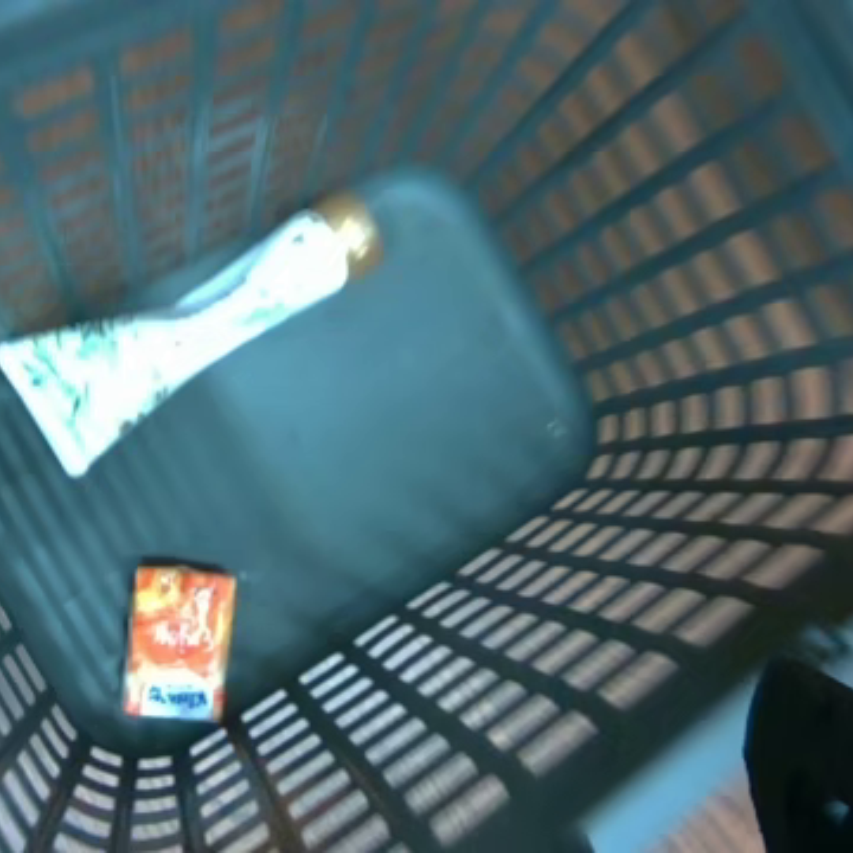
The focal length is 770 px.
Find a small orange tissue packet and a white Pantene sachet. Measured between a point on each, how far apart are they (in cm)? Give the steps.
Small orange tissue packet: at (181, 593), depth ≈ 39.7 cm
White Pantene sachet: at (93, 370), depth ≈ 39.1 cm
Difference in the image plane ≈ 12.2 cm
Depth difference = 39.7 − 39.1 = 0.6 cm
Total distance = √(difference in the image plane² + depth difference²) = √(12.2² + 0.6²) = 12.2 cm
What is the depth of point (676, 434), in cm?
41.3
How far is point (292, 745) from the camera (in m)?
0.346
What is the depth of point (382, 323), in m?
0.471
